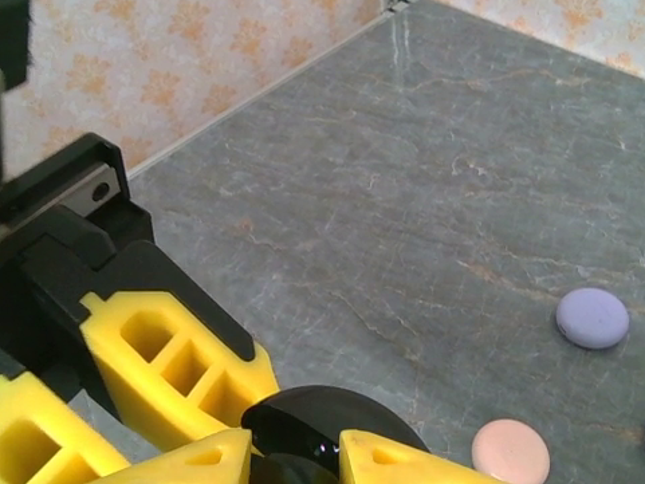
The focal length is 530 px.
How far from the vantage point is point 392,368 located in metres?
0.423

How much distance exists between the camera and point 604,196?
1.626 ft

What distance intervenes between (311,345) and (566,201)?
0.895 feet

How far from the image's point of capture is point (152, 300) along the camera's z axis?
0.117 m

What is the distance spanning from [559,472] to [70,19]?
637 mm

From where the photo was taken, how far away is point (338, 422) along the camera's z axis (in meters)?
0.096

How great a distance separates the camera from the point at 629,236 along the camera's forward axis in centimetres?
46.4

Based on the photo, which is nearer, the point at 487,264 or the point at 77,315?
the point at 77,315

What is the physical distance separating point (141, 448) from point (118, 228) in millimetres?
327

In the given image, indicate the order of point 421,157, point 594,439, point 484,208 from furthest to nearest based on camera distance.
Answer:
point 421,157 > point 484,208 > point 594,439

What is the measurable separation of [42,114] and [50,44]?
0.269 ft

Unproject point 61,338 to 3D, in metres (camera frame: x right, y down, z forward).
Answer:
(-0.065, 0.024, 0.126)

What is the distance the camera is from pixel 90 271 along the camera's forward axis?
0.375 ft

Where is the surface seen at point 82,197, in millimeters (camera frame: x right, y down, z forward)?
(-64, -12, 136)

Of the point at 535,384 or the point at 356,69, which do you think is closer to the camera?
the point at 535,384

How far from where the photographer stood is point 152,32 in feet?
2.100

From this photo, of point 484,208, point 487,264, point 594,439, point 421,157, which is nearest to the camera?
point 594,439

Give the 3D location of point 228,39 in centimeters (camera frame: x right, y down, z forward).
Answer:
(-12.8, -27.5, 71.2)

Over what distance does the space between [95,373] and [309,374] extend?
31.9cm

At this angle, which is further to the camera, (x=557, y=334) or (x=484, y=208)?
(x=484, y=208)

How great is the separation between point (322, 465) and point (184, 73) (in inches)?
27.01

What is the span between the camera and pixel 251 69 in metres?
0.760

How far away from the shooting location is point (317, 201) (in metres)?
0.553
